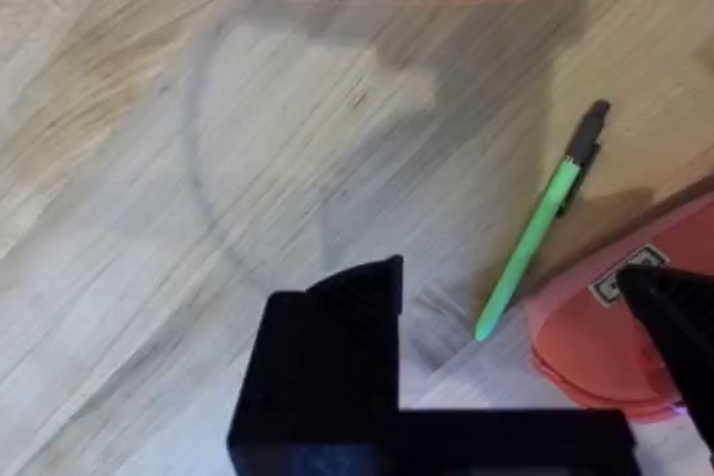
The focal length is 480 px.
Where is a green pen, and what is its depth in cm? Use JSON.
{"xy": [532, 238], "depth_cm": 26.6}
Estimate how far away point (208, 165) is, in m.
0.264
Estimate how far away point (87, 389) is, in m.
0.305
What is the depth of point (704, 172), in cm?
26.1
